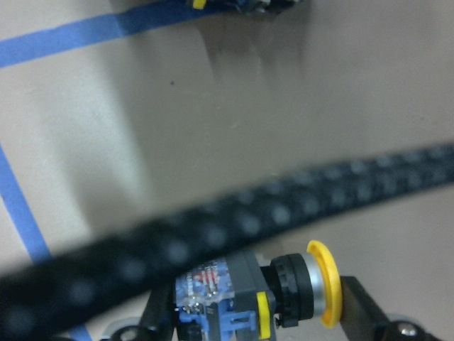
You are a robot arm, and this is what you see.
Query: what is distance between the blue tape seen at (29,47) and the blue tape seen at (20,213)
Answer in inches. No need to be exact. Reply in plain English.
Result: 3in
